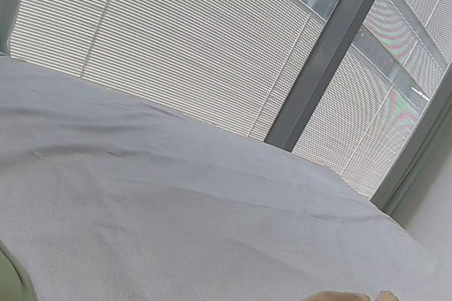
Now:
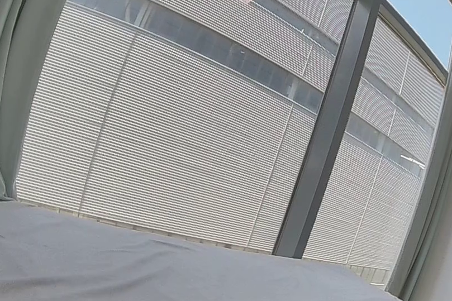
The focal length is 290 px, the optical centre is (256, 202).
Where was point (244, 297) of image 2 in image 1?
[227, 162]
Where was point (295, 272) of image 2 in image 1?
[281, 159]
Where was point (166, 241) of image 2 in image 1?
[157, 107]
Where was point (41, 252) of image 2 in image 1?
[29, 93]
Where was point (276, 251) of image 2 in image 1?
[267, 141]
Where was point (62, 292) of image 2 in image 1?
[45, 122]
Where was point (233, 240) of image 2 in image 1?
[225, 122]
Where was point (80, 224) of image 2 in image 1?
[72, 80]
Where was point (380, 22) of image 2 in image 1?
out of view
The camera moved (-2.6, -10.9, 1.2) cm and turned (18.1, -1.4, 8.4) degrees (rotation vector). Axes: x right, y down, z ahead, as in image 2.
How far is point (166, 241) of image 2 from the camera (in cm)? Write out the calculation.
In image 1: (157, 107)
Lens distortion: too large to triangulate
Depth ≈ 102.0 cm
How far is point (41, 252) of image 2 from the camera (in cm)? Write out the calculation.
In image 1: (29, 93)
Lens distortion: too large to triangulate
Depth ≈ 57.1 cm
